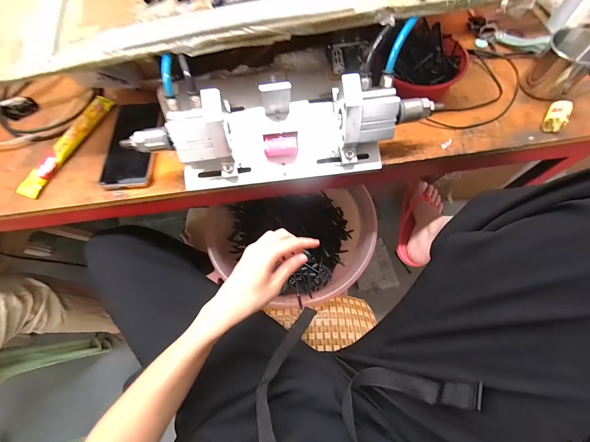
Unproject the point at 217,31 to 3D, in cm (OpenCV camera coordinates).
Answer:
(-9.0, -21.9, 29.3)

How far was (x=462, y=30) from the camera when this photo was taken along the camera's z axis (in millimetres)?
485

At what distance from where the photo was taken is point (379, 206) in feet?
3.63

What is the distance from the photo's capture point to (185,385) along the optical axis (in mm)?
291

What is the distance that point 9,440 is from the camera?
988mm

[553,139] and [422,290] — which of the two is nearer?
[422,290]

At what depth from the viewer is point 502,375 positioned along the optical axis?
225 mm

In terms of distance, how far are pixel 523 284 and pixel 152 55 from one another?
1.462ft

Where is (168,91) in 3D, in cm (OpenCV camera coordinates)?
(-14.8, -15.2, 29.8)

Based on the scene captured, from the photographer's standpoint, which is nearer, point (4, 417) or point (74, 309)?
point (74, 309)

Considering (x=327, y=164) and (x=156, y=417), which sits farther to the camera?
(x=327, y=164)

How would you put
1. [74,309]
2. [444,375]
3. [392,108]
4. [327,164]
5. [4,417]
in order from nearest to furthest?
1. [444,375]
2. [392,108]
3. [327,164]
4. [74,309]
5. [4,417]

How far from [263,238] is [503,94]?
17.99 inches

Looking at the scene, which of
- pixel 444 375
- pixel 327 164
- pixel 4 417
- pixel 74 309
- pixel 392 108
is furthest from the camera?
pixel 4 417

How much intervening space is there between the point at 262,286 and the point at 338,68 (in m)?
0.31

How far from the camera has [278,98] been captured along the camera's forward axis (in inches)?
12.78

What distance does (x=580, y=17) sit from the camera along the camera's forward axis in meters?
0.99

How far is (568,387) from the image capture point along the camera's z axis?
0.19 meters

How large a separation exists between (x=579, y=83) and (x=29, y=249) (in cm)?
175.9

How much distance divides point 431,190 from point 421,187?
0.103 ft

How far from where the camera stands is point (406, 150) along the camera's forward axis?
15.27 inches

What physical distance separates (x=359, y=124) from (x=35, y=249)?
1.50 m

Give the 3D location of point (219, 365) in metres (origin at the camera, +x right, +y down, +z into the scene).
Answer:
(-0.111, 0.212, 0.373)
